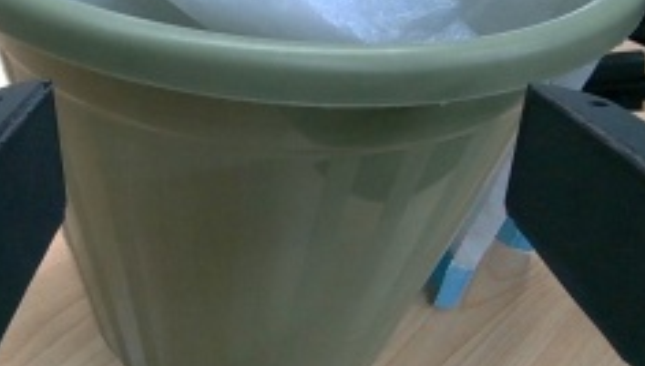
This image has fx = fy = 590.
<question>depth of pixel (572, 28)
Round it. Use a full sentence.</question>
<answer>The distance between the camera and pixel (572, 28) comes out to 0.13 m.</answer>
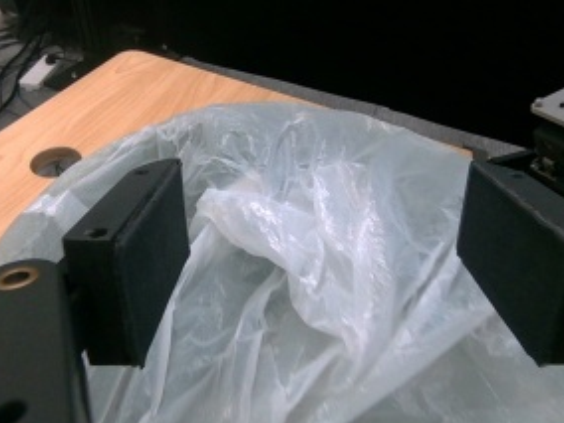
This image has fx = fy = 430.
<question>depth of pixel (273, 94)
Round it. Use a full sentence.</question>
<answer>The distance between the camera and pixel (273, 94) comes out to 0.59 m.</answer>
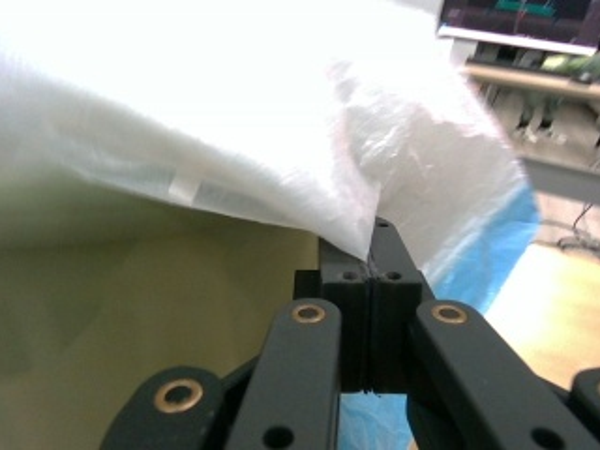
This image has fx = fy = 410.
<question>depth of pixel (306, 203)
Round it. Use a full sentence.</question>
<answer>The distance between the camera and pixel (306, 203) comes out to 0.10 m.</answer>
